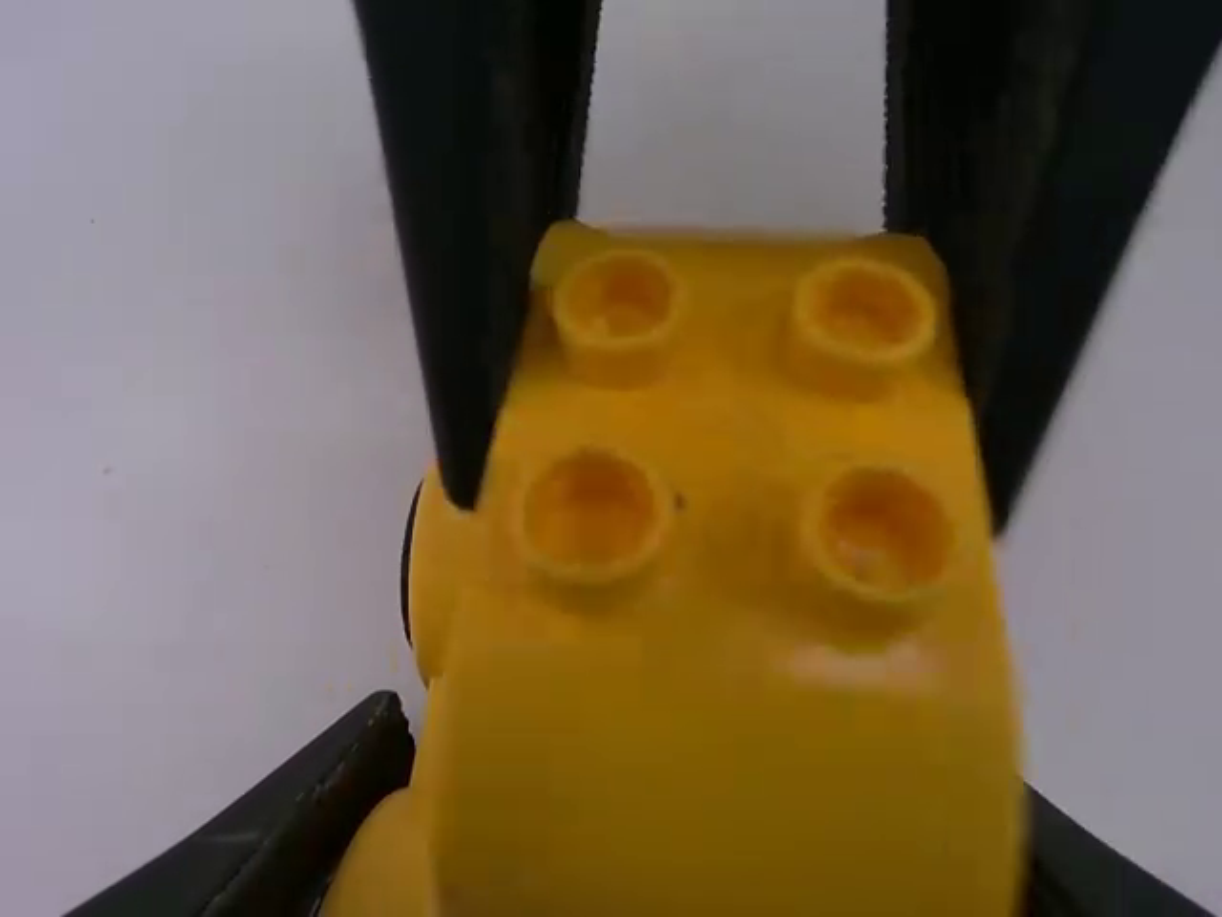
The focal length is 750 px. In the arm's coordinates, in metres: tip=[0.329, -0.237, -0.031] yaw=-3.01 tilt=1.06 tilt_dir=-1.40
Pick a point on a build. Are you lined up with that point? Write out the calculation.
Build: pixel (736, 553)
Spot straight below the gripper: (631, 736)
Gap right in the picture ~ 0.011 m
Gap up in the picture ~ -0.003 m
Picture right, in the arm's axes = (cos(yaw), sin(yaw)) = (cos(-3.01), sin(-3.01)) = (-0.991, -0.131)
Picture up, in the arm's axes = (-sin(yaw), cos(yaw)) = (0.131, -0.991)
Move = gap right * picture right + gap up * picture up = 0.011 * (-0.991, -0.131) + (-0.003) * (0.131, -0.991) = (-0.011, 0.002) m
Target = tip + move = (0.329, -0.237) + (-0.011, 0.002) = (0.318, -0.235) m
Length of the move = sqrt((-0.011)**2 + 0.002**2) = 0.011 m
Lined up (within 0.02 m)? 0.011 < 0.02, so yes
